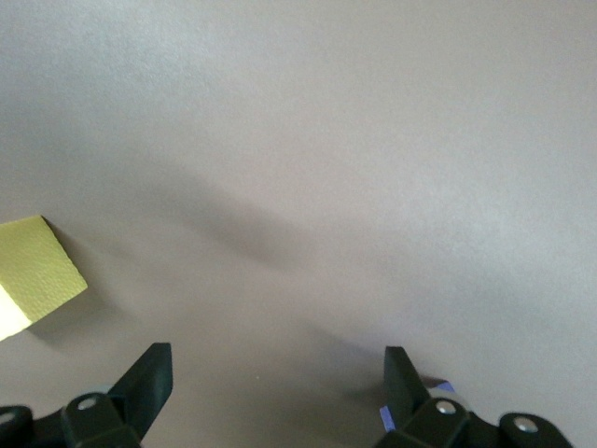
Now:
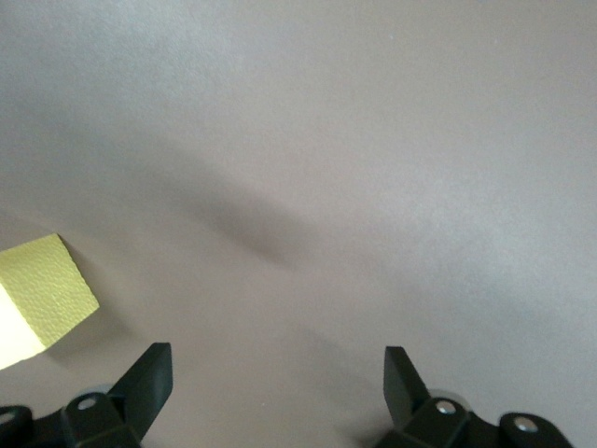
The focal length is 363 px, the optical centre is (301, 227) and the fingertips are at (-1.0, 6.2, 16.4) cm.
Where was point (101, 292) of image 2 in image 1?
[89, 273]
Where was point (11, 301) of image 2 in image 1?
out of view
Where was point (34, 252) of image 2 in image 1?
[17, 231]
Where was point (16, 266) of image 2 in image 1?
out of view
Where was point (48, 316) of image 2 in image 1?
[34, 293]
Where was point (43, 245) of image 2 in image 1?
[26, 226]
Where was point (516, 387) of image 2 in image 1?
[516, 377]
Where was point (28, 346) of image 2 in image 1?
[13, 321]
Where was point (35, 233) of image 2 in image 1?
[18, 214]
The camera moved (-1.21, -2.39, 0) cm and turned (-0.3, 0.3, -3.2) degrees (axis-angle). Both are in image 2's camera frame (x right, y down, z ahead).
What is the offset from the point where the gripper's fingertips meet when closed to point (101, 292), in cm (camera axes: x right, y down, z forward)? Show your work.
Same point in image 1: (89, 273)
Lens distortion: small
Corrected for the turn = (89, 273) rotated by (0.3, -0.3, 3.2) degrees = (84, 259)
Disparity in y = 259 - 292 = -33 px
Pixels from centre = 259 - 227 = 32 px
Depth = (focal length * move down - pixels from centre * move ahead) / disparity = (363 * (-2.39) - 32 * 0) / (-33) = (-867.57 - 0) / (-33) = -867.57 / (-33) = 26.3 cm
Right of the camera: about -14.7 cm
Down from the camera: about 4.7 cm
Offset = (right, down, depth) - fingertips = (-14.7, 4.7, 26.3) - (-1.0, 6.2, 16.4) = (-13.7, -1.5, 9.9) cm
If I closed now, would that point be between the fingertips? no
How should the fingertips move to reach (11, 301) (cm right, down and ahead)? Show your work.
Same point in image 1: out of view, so can't triangulate
Depth: about 19.6 cm
Right of the camera: about -15.9 cm
Down from the camera: about 4.0 cm
Offset = (right, down, depth) - fingertips = (-15.9, 4.0, 19.6) - (-1.0, 6.2, 16.4) = (-14.9, -2.2, 3.2) cm
If I closed now, would that point be between the fingertips? no
